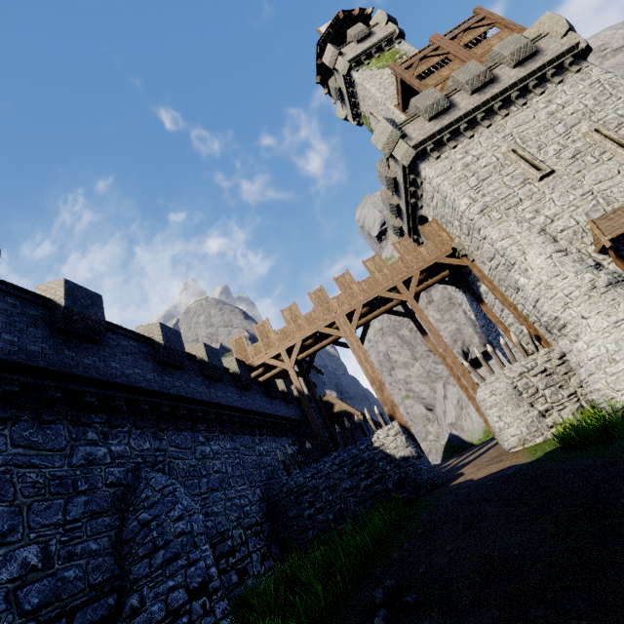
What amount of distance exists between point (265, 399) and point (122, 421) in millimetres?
11210

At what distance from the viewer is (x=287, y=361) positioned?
735 inches

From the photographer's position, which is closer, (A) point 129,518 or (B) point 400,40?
(A) point 129,518

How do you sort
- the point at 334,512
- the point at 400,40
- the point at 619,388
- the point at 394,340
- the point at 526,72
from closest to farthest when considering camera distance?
the point at 619,388, the point at 334,512, the point at 526,72, the point at 400,40, the point at 394,340

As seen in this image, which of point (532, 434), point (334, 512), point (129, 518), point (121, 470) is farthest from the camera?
point (334, 512)

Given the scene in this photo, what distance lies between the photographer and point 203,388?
14.6 m

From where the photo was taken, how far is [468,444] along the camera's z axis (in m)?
40.2

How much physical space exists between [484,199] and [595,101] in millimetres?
7182

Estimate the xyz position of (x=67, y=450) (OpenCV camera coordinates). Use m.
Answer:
(-6.38, 3.63, 8.16)

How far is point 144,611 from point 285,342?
1311 centimetres

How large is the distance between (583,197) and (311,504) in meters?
18.4

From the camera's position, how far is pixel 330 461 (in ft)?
50.0

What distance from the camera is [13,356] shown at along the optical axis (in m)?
7.68

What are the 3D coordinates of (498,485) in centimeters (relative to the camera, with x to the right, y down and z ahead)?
(552, 511, 922)

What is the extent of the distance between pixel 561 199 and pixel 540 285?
4.33 m

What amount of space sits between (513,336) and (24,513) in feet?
58.5

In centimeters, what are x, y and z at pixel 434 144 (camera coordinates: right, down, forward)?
(668, -913, 1703)

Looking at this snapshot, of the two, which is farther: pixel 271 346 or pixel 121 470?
pixel 271 346

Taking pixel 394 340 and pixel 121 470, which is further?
pixel 394 340

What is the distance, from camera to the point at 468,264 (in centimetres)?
1733

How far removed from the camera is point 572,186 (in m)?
13.9

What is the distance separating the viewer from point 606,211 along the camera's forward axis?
13062mm

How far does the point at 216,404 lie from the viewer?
1491cm
